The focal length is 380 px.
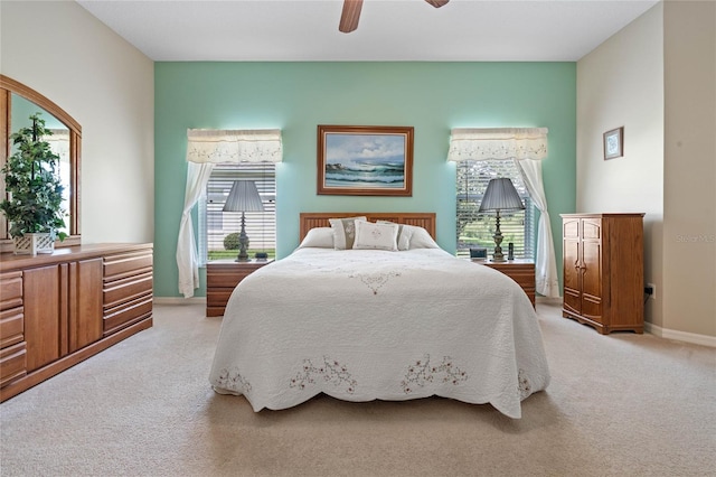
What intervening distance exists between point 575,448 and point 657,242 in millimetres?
2708

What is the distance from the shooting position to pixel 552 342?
3318 millimetres

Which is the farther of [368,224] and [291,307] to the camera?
[368,224]

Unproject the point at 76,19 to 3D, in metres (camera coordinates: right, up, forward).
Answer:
(-2.58, 2.01, 3.51)

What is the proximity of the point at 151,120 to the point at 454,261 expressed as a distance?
4.06 metres

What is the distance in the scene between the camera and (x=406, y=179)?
471cm

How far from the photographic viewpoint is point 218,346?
217 cm

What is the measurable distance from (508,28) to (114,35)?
4.10 meters

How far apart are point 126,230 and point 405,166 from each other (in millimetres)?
3276

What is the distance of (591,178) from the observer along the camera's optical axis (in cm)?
450

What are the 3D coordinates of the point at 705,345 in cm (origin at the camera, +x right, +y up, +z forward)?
(296, -91, 326)

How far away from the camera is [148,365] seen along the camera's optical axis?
9.07 ft

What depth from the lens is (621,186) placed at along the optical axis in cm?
402

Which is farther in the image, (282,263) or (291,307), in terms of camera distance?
(282,263)

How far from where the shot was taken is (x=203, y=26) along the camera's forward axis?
152 inches

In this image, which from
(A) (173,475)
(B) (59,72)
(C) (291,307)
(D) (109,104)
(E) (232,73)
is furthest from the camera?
(E) (232,73)

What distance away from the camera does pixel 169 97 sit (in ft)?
15.5

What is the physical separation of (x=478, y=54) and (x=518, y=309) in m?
3.53

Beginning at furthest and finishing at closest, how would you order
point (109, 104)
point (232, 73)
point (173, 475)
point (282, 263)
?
point (232, 73) > point (109, 104) > point (282, 263) > point (173, 475)

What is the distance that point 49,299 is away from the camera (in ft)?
8.30

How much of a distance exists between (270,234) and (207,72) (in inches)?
83.3

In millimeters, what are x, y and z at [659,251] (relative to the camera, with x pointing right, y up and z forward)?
(2783, -119, 3537)
